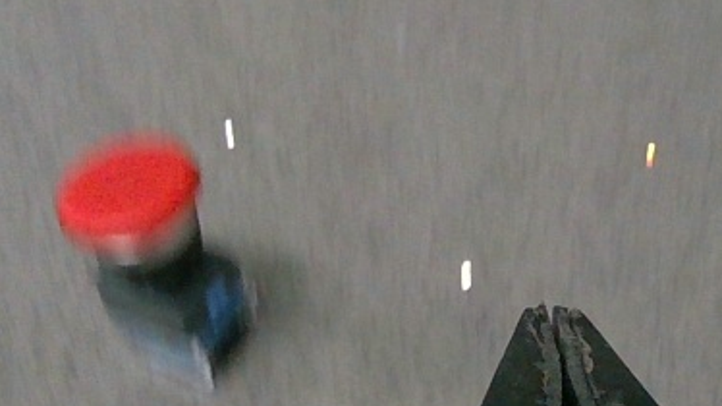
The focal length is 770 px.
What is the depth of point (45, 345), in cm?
27.6
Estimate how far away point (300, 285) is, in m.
0.295
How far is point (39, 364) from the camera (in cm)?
27.0
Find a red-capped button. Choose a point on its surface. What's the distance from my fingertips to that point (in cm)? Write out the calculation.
Where the fingertips would meet: at (522, 333), depth: about 10.0 cm
Red-capped button: at (134, 188), depth: about 22.7 cm
Ahead = object depth - fingertip depth = 22.7 - 10.0 = 12.7 cm
Right of the fingertips: about -10.5 cm
Down from the fingertips: about -1.4 cm
Straight-line distance = sqrt(ahead^2 + right^2 + down^2) = sqrt(12.7^2 + (-10.5)^2 + (-1.4)^2) = 16.5 cm
